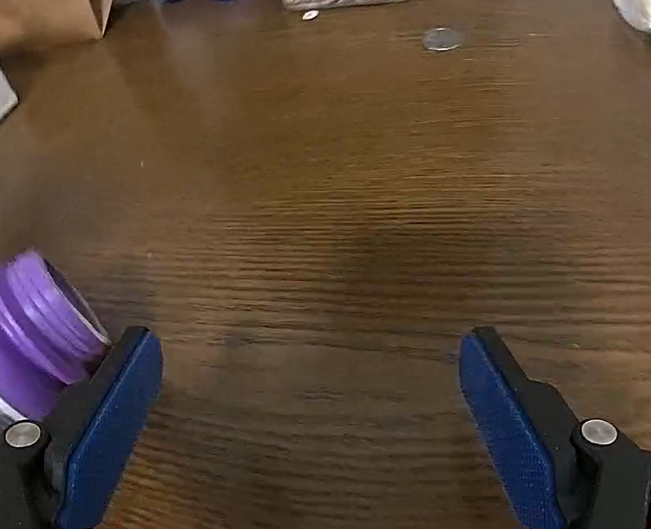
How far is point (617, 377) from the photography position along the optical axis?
0.14 metres

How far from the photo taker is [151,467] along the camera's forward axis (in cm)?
15.2

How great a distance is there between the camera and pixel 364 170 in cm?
21.3

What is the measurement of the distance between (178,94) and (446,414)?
9.30 inches

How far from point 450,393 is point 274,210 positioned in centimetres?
10.5

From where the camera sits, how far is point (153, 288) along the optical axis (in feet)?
0.65

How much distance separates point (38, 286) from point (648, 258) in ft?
0.69

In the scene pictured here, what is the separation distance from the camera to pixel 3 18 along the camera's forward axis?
0.37m

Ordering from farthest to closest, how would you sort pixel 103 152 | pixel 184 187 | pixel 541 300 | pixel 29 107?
pixel 29 107
pixel 103 152
pixel 184 187
pixel 541 300

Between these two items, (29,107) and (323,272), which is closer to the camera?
(323,272)

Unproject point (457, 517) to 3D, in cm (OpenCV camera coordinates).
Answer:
(3.7, 7.2, 12.7)

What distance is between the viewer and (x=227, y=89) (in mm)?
273

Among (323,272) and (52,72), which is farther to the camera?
(52,72)

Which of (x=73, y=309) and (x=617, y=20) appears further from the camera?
(x=617, y=20)

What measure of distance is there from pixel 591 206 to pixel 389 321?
9.2 centimetres

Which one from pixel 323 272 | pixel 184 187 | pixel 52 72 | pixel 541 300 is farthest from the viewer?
pixel 52 72

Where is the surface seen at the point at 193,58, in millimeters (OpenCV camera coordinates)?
(-88, -135, 305)

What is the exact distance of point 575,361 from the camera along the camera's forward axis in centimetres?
14.6

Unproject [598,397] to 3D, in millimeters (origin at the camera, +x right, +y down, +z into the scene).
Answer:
(84, 44, 137)

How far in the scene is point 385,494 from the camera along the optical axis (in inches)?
5.32

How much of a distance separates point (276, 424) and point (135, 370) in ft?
0.22

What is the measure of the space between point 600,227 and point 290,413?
13.1 centimetres

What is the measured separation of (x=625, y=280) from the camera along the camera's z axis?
0.16m
